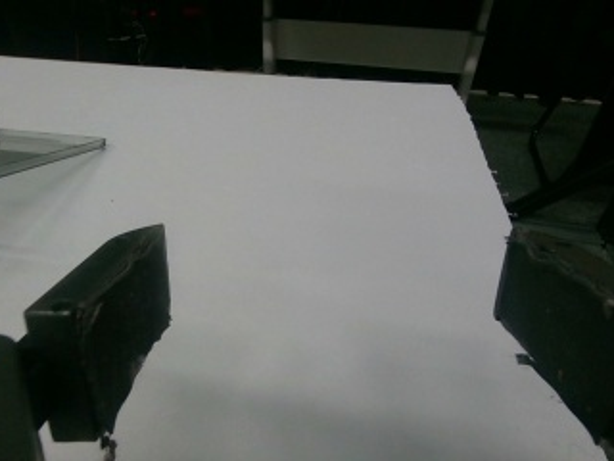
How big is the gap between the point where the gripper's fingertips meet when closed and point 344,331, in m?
0.06

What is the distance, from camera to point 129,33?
5.593 ft

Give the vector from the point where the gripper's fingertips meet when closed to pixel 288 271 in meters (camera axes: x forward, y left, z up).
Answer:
(0.074, 0.013, -0.012)

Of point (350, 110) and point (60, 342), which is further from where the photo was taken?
point (350, 110)

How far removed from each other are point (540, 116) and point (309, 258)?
210.5 centimetres

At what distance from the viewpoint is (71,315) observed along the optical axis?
0.06m

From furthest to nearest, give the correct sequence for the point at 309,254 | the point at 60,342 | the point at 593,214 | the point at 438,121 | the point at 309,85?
the point at 593,214 > the point at 309,85 > the point at 438,121 > the point at 309,254 > the point at 60,342

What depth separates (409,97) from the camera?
347mm

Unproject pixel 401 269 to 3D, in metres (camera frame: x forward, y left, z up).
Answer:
(0.191, -0.043, -0.018)

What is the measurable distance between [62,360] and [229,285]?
0.384 ft

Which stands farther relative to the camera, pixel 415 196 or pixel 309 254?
pixel 415 196

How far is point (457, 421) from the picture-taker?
0.14 m

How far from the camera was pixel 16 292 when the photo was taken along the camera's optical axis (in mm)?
169

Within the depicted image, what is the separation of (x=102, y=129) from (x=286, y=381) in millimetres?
229

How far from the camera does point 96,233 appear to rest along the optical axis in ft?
0.66

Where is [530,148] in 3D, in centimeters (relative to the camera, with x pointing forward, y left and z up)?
(166.8, -87.7, 32.1)

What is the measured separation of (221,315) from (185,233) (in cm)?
5.6

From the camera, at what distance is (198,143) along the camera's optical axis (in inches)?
10.81

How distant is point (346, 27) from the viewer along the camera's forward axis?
1.55 m

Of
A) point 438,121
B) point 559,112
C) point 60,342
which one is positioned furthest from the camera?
point 559,112

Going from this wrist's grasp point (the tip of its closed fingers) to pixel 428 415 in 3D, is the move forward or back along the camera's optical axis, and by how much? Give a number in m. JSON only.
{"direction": "forward", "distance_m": 0.026}

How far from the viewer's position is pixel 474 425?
137 millimetres

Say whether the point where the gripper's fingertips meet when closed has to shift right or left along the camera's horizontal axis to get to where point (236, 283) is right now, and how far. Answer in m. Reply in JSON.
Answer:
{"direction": "left", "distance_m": 0.035}

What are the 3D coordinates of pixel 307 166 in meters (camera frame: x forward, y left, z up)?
(0.257, 0.000, 0.039)

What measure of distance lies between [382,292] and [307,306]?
33 mm

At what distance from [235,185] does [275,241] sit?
0.176 feet

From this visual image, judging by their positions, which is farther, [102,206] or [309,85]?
[309,85]
